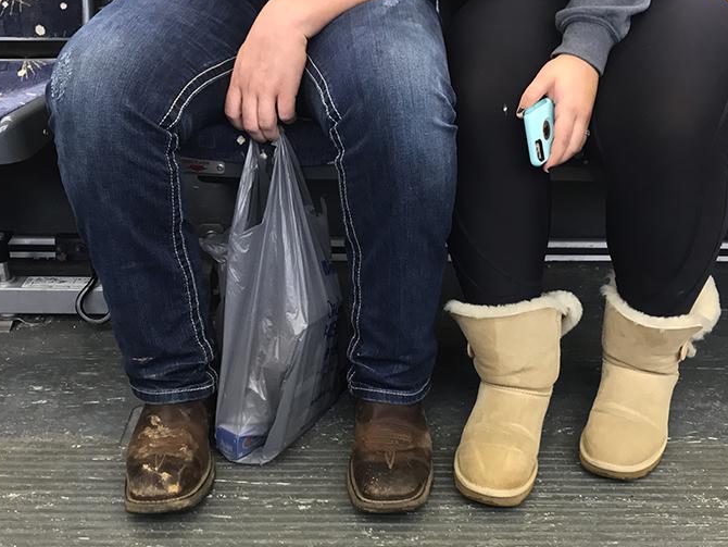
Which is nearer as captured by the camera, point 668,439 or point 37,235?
point 668,439

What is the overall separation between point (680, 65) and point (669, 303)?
0.31 metres

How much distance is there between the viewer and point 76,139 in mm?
910

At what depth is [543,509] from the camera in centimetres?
102

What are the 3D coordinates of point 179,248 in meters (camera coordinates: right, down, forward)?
(-0.24, -0.03, 1.00)

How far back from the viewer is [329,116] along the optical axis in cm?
95

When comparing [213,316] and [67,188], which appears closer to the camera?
[67,188]

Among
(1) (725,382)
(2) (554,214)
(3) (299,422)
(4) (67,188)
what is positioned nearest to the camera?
(4) (67,188)

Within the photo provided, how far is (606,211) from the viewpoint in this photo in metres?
1.04

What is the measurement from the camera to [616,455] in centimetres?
105

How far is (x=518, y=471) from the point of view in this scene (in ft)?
3.30

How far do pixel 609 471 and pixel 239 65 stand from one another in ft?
2.46

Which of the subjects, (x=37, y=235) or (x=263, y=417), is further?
(x=37, y=235)

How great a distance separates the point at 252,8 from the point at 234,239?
13.4 inches

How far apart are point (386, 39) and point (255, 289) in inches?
14.8

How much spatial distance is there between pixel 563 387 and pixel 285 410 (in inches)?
20.6

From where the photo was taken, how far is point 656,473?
109 centimetres

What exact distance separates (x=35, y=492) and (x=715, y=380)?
1.13 meters

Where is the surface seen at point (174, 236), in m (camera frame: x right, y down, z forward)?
(-0.25, -0.05, 0.99)

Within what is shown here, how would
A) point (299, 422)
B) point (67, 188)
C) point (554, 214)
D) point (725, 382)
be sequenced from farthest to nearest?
point (554, 214)
point (725, 382)
point (299, 422)
point (67, 188)

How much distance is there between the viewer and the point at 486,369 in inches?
42.0

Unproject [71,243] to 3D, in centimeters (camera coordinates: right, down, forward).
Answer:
(-67, -7, 173)

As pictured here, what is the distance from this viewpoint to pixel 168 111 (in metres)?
0.94
